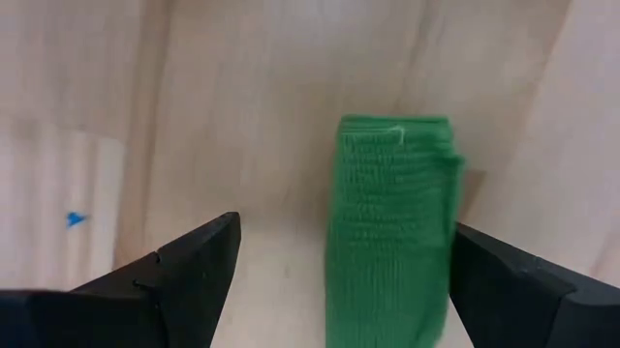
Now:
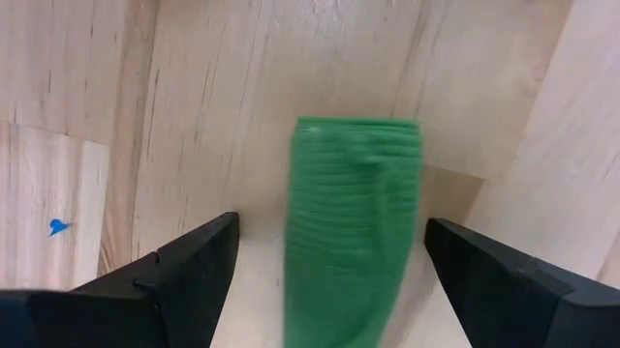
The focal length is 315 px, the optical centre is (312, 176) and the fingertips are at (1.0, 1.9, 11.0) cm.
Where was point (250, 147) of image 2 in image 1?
[260, 145]
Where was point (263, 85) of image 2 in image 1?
[272, 84]
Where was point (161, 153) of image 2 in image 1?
[173, 150]
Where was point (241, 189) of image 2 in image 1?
[254, 188]
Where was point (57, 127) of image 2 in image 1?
[73, 122]
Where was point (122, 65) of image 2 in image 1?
[137, 63]
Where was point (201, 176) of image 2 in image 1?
[213, 173]
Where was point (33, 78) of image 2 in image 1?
[50, 76]
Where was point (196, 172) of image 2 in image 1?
[207, 169]
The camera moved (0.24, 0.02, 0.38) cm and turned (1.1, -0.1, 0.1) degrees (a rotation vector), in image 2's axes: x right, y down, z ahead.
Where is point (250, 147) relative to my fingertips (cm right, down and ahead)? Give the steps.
Match in image 1: (260, 145)
Lens distortion: small
With the camera's turn undone = (260, 145) rotated by (-1.1, 0.1, -0.1) degrees = (261, 151)
Shift in x = 261 − 250 = 11 px
Pixels from centre = 261 − 312 = -51 px
Depth = (focal length × move right − pixels from centre × move ahead) / shift = (315 × 0.24 − (-51) × 0.38) / 11 = (75.6 − (-19.38)) / 11 = 94.98 / 11 = 8.6 cm
Right of the camera = (x − centre x) × depth / focal length = (250 − 312) × 8.6 / 315 = -1.7 cm
Down from the camera = (y − centre y) × depth / focal length = (147 − 176) × 8.6 / 315 = -0.8 cm
From the fingertips = (right, down, depth) − fingertips = (-1.7, -0.8, 8.6) − (1.0, 1.9, 11.0) = (-2.7, -2.7, -2.4) cm
Between the fingers? no
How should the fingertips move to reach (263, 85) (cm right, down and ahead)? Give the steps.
Match in image 1: (272, 84)
Lens distortion: small
With the camera's turn undone = (272, 84) rotated by (-1.1, 0.1, -0.1) degrees = (273, 91)
Shift in x = 273 − 263 = 10 px
Pixels from centre = 273 − 312 = -39 px
Depth = (focal length × move right − pixels from centre × move ahead) / shift = (315 × 0.24 − (-39) × 0.38) / 10 = (75.6 − (-14.82)) / 10 = 90.42 / 10 = 9.0 cm
Right of the camera = (x − centre x) × depth / focal length = (263 − 312) × 9.0 / 315 = -1.4 cm
Down from the camera = (y − centre y) × depth / focal length = (85 − 176) × 9.0 / 315 = -2.6 cm
From the fingertips = (right, down, depth) − fingertips = (-1.4, -2.6, 9.0) − (1.0, 1.9, 11.0) = (-2.4, -4.5, -2.0) cm
Between the fingers? no
